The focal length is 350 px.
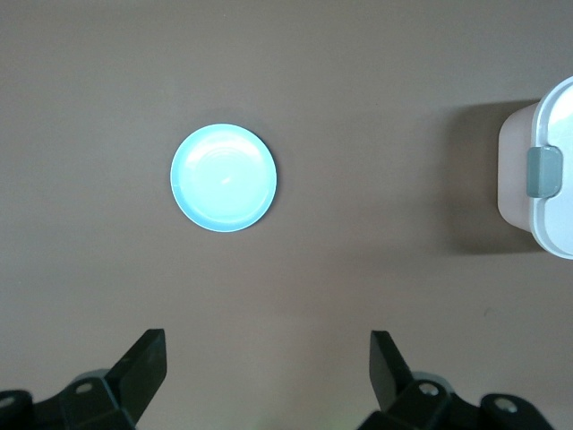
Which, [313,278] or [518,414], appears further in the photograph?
[313,278]

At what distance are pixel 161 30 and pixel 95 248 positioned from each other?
0.407 meters

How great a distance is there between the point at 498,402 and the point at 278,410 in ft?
2.182

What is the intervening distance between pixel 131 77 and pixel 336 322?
567 millimetres

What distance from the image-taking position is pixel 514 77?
56.5 cm

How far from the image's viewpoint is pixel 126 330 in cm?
66.5

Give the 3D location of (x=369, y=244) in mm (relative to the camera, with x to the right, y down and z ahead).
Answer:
(142, 45, 618)

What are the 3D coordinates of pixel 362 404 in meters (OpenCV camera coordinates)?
(0.140, 0.357, 0.663)

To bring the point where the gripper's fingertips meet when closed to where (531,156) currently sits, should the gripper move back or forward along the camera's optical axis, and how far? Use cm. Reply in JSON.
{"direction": "forward", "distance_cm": 27.8}

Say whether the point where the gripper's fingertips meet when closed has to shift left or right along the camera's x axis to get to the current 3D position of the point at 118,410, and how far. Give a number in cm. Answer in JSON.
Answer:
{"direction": "left", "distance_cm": 3.3}

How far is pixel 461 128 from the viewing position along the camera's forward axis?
58.1cm

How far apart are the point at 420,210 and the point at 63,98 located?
0.658m

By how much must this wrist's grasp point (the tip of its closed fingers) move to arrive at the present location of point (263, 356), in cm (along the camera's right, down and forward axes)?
(-3.9, 20.0, 49.4)

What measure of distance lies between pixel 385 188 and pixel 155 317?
1.605ft

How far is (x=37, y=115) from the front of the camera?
613mm

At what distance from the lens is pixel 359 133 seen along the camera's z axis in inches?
23.27

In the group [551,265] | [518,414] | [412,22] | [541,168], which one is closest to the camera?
[518,414]

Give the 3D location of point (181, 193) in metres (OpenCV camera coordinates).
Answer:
(-0.190, -0.046, 0.611)

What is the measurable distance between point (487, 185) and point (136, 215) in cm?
62.3

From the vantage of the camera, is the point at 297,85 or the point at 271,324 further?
the point at 271,324

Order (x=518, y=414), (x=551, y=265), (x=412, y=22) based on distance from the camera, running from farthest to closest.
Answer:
1. (x=551, y=265)
2. (x=412, y=22)
3. (x=518, y=414)

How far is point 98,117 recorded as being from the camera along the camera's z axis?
0.609 meters

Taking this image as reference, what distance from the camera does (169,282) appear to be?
25.47 inches

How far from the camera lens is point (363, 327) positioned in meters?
0.641

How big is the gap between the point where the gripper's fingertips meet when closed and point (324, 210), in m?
0.461

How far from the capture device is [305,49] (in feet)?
1.888

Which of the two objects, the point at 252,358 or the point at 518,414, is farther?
the point at 252,358
